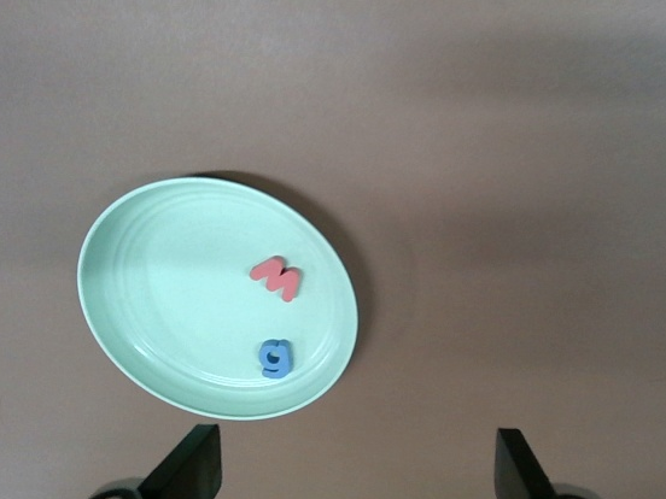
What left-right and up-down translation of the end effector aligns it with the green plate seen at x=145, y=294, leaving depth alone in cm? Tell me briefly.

Correction is 17.3 cm left and 3.1 cm up.

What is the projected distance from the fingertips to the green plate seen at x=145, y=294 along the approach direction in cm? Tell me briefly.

Something like 18.9 cm.

